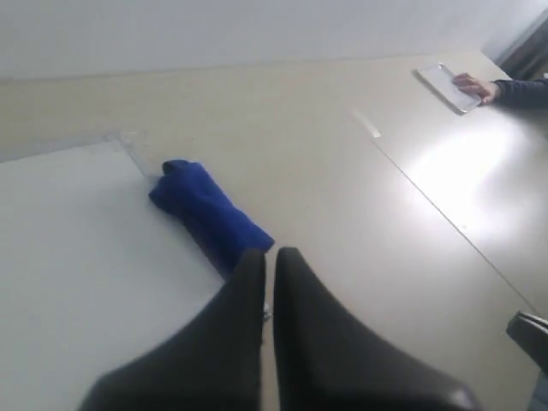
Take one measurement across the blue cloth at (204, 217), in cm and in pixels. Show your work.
Real span ≈ 6.3 cm
Opposite edges: (189, 232), (227, 196)
Span in pixels = √((227 - 189)² + (232 - 196)²) = 52 px
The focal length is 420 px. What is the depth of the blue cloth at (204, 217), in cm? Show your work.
Distance from the camera = focal length · real span / span in pixels = 420 · 6.3 / 52 = 50.9 cm
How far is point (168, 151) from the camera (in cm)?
58.1
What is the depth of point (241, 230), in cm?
49.4
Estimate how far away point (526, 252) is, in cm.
84.6
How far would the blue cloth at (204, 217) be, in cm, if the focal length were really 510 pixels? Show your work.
Distance from the camera = focal length · real span / span in pixels = 510 · 6.3 / 52 = 61.8 cm
